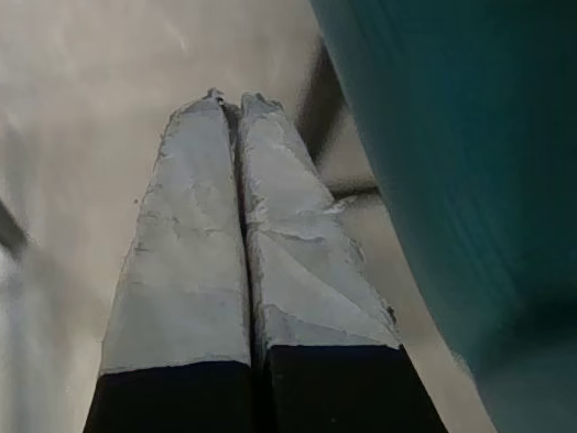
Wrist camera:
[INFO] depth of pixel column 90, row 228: 85 centimeters
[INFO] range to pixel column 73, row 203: 86 centimeters
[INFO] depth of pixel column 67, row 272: 82 centimeters
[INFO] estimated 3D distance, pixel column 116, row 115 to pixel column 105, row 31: 15 centimeters
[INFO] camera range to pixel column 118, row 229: 85 centimeters
